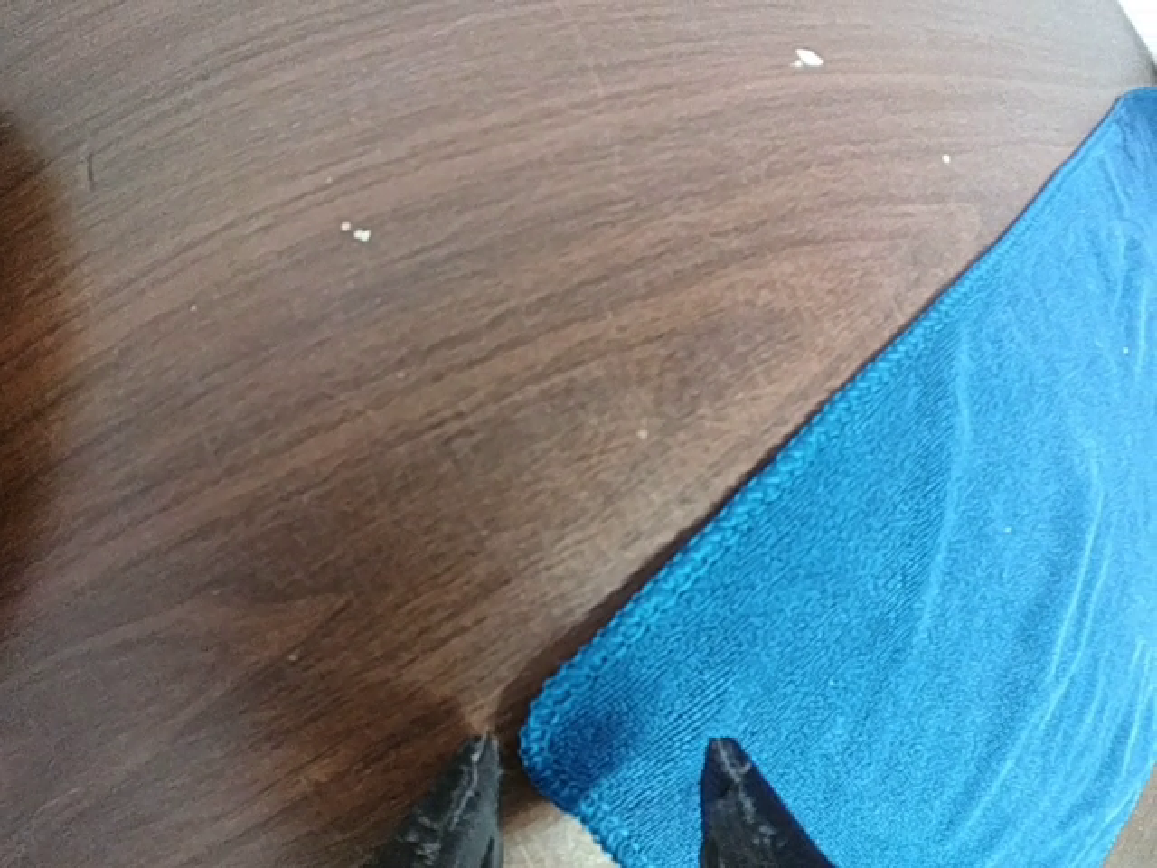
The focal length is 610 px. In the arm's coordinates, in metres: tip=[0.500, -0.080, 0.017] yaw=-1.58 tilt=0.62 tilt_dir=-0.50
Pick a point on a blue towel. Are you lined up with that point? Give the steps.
Blue towel: at (913, 615)
Spot straight below the gripper: (585, 751)
Error right in the image ≈ 0.082 m
Error up in the image ≈ 0.019 m
Image right, in the arm's axes = (cos(yaw), sin(yaw)) = (cos(-1.58), sin(-1.58)) = (-0.009, -1.000)
Image up, in the arm's axes = (-sin(yaw), cos(yaw)) = (1.000, -0.009)
Move = error right × image right + error up × image up = 0.082 × (-0.009, -1.000) + 0.019 × (1.000, -0.009) = (0.018, -0.082) m
New position = tip + move = (0.500, -0.080) + (0.018, -0.082) = (0.518, -0.162) m
Distance to move = √(0.018² + (-0.082)²) = 0.084 m
Lined up (within 0.02 m)? 0.084 ≥ 0.02, so no
